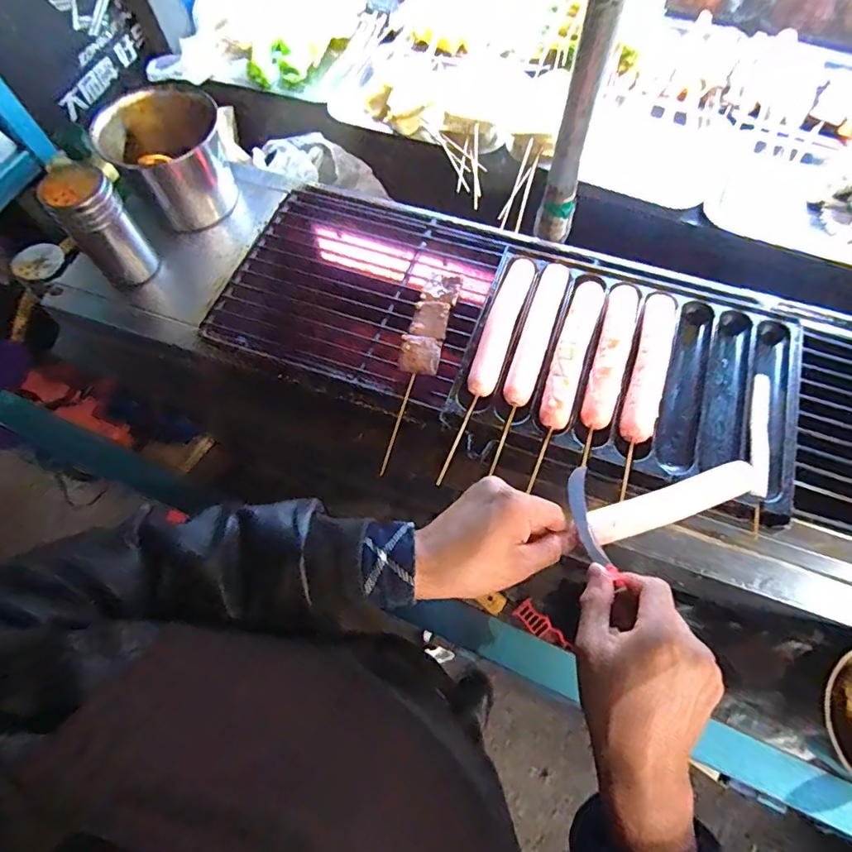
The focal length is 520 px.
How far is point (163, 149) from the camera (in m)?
0.549
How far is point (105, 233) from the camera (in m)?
0.535
